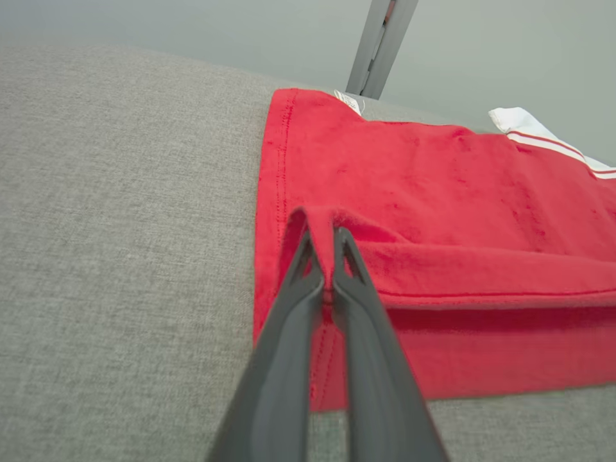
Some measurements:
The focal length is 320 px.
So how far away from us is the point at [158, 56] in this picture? About 29.8 cm.
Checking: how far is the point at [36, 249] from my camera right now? About 13.8 cm.
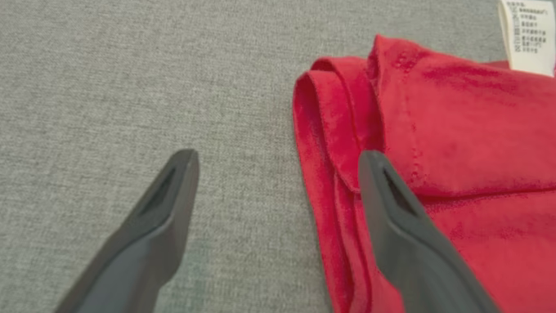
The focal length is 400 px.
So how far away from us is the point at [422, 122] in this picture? About 13.5 cm.
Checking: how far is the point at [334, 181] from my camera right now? About 13.9 cm.
